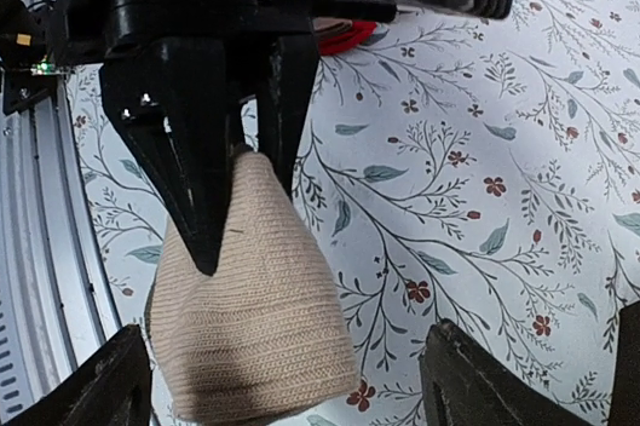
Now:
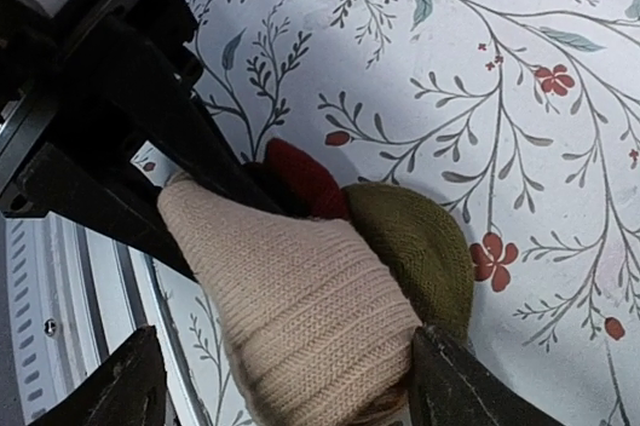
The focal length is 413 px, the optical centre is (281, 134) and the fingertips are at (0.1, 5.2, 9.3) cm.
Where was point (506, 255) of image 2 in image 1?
[368, 393]
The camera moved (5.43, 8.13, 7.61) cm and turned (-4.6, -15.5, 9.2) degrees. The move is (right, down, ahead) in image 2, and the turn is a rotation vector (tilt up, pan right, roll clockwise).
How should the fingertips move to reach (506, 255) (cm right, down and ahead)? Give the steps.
In image 1: (368, 393)
Lens distortion: too large to triangulate
Estimated depth ≈ 11.6 cm
Right of the camera ≈ 7.3 cm
Down from the camera ≈ 3.9 cm
Offset = (right, down, depth) - fingertips = (7.3, 3.9, 11.6) - (0.1, 5.2, 9.3) = (7.2, -1.3, 2.3) cm
Is that point where the fingertips would close? no
